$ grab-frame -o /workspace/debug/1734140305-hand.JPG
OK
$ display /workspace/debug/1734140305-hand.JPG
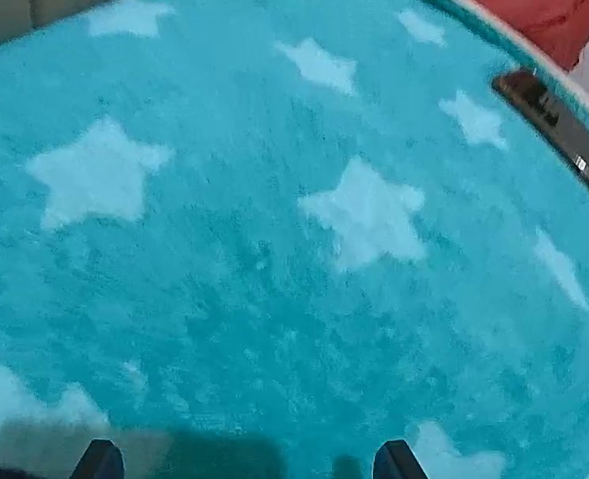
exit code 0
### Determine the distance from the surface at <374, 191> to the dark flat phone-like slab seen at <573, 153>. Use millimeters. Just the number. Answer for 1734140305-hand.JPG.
200

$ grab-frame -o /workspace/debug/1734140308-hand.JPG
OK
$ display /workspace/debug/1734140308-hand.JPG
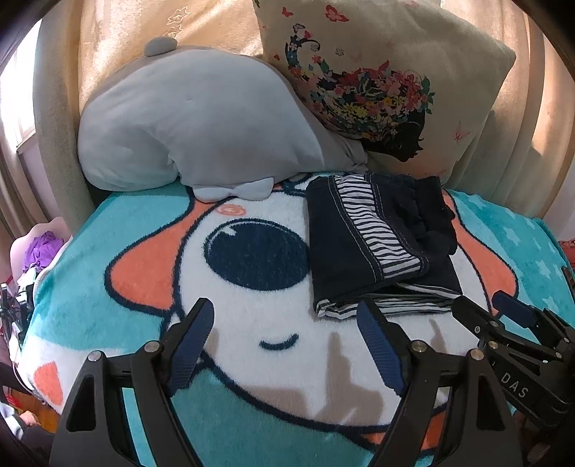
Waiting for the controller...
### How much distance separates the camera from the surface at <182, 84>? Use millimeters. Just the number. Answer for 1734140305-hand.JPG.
215

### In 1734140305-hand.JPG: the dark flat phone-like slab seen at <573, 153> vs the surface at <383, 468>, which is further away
dark flat phone-like slab seen at <573, 153>

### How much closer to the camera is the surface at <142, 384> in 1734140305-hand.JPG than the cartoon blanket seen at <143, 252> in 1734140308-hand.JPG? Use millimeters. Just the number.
60

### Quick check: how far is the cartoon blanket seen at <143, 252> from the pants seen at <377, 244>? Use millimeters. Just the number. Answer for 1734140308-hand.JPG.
220

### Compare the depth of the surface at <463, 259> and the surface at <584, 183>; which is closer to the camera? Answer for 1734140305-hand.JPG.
surface at <463, 259>

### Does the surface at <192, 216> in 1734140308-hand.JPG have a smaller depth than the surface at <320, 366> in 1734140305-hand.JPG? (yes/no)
no

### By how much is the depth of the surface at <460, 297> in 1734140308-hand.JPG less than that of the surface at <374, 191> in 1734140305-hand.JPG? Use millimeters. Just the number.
85

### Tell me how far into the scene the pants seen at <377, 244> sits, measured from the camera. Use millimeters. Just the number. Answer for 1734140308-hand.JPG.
160

